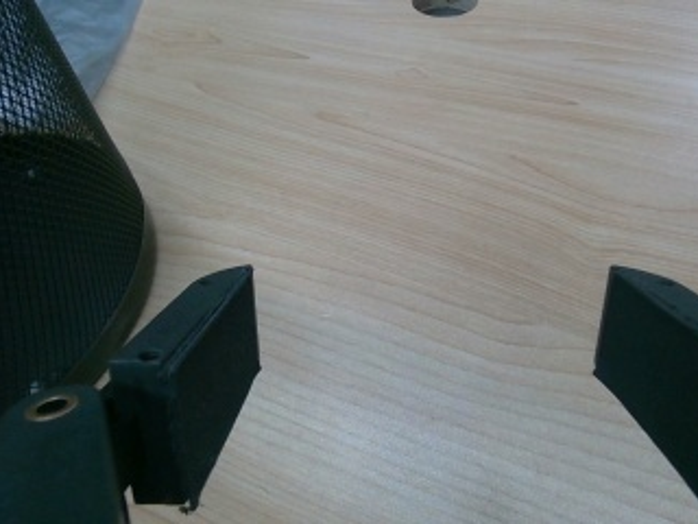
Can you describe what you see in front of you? I see a light surface with a wood-grain pattern, with my two dark gripper fingers spread apart over it. A black mesh container stands at the left edge, with some pale, plastic-looking material behind it. Near the top edge there is a small round feature that is partly cut off by the frame.
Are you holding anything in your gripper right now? No, my gripper is open and there is nothing between its fingers.
how far away is the point at (208,494) from the camera in this shot Estimated at 17.2cm.
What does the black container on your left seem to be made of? It seems to be made of black metal mesh.
Where along the depth axis is the point at (428,409), counting from the camera? 17.9cm, roughly.
